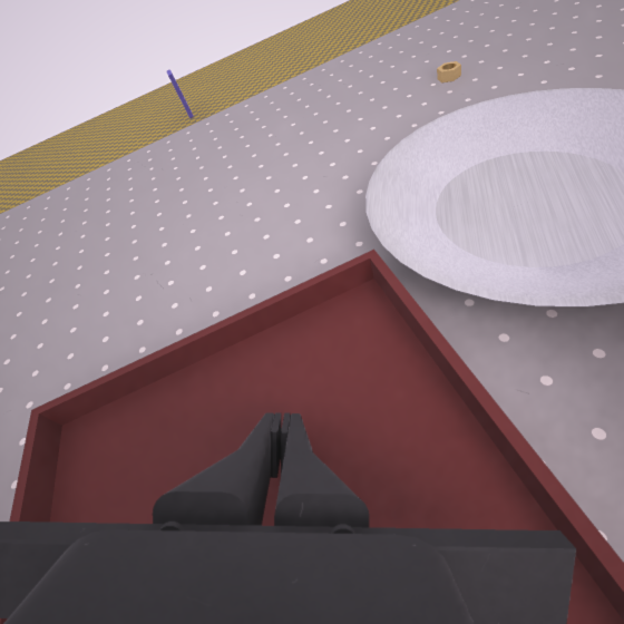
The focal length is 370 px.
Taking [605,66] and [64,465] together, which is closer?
[64,465]

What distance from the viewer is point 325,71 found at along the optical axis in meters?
0.388

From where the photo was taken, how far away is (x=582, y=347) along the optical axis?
142mm

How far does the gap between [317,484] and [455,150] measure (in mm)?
212

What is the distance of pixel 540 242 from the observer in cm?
17.2

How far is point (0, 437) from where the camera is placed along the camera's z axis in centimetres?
19.4

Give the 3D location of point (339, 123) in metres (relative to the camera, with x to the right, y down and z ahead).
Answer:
(0.023, -0.157, 0.309)

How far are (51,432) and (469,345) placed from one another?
0.194 m

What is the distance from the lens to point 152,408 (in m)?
0.175

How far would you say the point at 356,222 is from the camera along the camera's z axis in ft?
0.734

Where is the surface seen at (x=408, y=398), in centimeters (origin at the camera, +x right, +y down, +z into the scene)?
(3.7, 3.4, 14.4)

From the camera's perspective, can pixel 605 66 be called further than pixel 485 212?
Yes

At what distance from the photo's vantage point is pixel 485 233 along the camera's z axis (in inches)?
7.28

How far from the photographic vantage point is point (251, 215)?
25.9 centimetres

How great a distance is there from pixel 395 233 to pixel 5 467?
222 mm

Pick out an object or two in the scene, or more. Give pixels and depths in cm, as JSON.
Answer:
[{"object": "nut", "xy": [449, 71], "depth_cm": 29.5}, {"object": "plate", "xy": [512, 198], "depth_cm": 19.5}]

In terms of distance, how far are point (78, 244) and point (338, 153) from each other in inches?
8.64

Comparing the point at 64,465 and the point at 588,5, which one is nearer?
the point at 64,465
